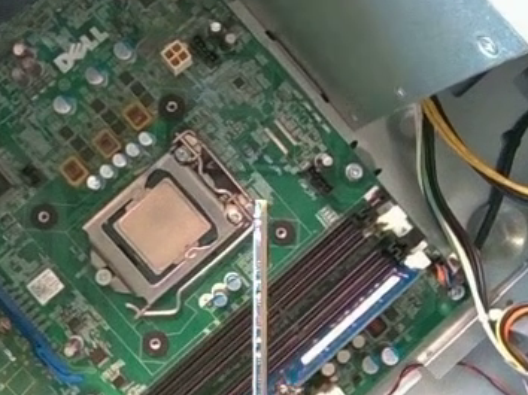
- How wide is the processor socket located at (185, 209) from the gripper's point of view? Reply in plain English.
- I'd say 47 millimeters.
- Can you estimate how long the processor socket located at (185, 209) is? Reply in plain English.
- I'd guess 66 millimeters.
